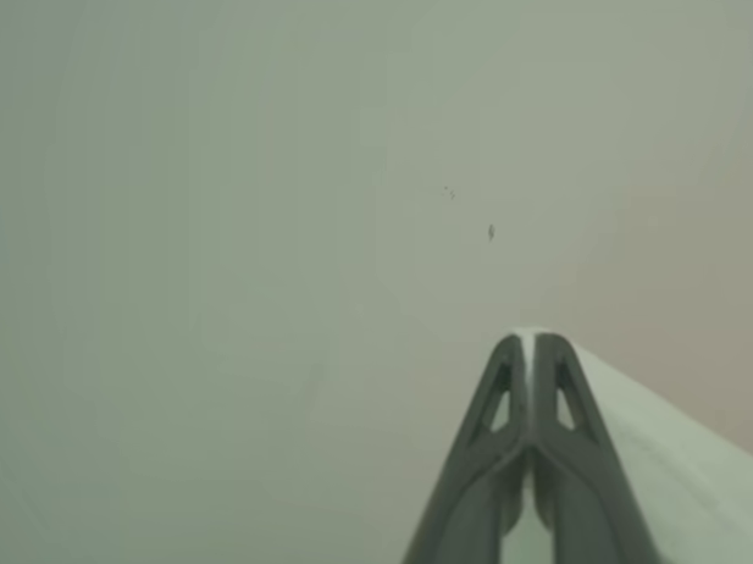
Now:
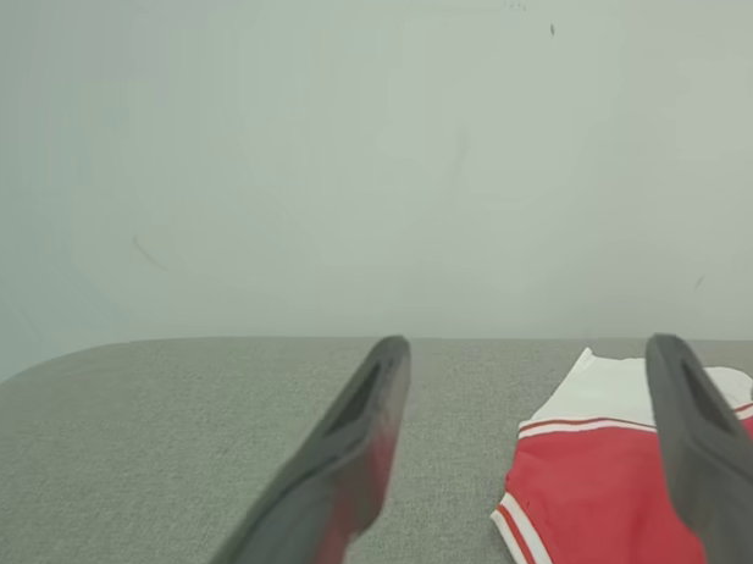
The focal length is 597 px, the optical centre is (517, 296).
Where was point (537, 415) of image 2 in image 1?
out of view
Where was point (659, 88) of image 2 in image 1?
[659, 377]
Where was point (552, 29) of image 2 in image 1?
[518, 268]
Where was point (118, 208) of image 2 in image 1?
out of view
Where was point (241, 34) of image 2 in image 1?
out of view
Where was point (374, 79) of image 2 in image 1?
[209, 288]
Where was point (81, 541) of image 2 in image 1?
out of view
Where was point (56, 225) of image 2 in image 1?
out of view
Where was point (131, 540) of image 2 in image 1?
out of view
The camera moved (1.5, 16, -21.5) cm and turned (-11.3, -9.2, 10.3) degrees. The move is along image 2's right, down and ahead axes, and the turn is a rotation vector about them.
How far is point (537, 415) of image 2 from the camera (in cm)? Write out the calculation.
Same point in image 1: out of view, so can't triangulate
Depth by eye ≈ 36.5 cm
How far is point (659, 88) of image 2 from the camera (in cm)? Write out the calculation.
Same point in image 1: (659, 377)
Lens distortion: small
With the camera's turn undone = (659, 377) rotated by (11.3, 9.2, -10.3) degrees = (767, 223)
Disparity in y = 223 - 88 = 135 px
Pixels from centre = 223 - 296 = -73 px
Depth = (focal length × move down - pixels from centre × move ahead) / disparity = (597 × 16 - (-73) × (-21.5)) / 135 = (9552 - 1569.5) / 135 = 7982.5 / 135 = 59.1 cm
